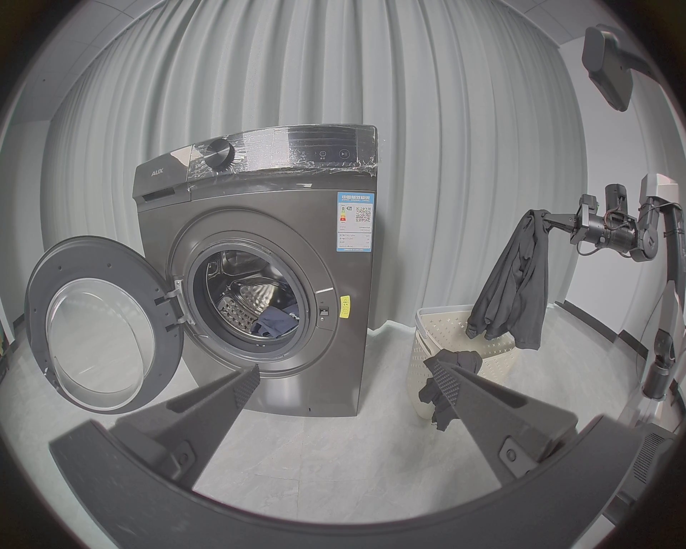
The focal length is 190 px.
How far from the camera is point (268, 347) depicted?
0.480 metres

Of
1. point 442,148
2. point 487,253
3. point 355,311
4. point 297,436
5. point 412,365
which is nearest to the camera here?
point 355,311

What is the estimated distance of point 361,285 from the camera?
1.250 ft

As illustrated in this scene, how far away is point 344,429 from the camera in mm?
528

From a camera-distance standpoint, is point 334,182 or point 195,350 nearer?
point 334,182

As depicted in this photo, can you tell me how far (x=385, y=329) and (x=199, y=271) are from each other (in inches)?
39.23

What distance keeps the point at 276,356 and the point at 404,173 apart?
96.3 centimetres

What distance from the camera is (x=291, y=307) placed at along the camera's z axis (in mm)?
707

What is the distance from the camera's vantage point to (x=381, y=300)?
3.269 ft

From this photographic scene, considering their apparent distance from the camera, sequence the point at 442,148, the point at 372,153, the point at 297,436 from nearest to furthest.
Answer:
the point at 372,153 → the point at 297,436 → the point at 442,148

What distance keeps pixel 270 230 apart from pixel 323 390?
466mm

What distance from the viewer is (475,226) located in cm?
90.6

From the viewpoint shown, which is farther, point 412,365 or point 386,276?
point 386,276

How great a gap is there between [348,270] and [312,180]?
18.3 centimetres

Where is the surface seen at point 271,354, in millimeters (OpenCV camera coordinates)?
(-190, 216, 452)

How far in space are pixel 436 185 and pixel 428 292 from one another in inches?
23.88

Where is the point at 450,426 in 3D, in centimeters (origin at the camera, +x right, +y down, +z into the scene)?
(39.1, 55.3, 49.2)

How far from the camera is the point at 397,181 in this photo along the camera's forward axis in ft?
2.670

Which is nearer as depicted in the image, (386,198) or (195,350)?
(195,350)

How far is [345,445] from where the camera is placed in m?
0.471

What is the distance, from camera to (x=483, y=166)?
0.782 meters

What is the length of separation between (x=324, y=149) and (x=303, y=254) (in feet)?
0.652

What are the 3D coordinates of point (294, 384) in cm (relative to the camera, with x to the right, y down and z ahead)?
(-14.2, 32.3, 48.4)
